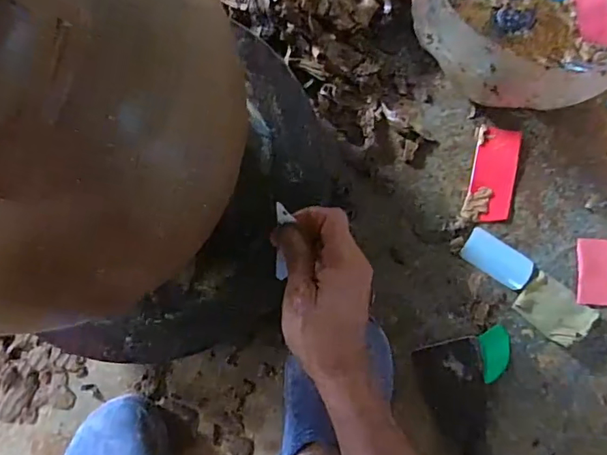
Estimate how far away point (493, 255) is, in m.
0.548
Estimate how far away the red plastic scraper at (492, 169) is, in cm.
56.3
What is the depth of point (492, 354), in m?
0.537
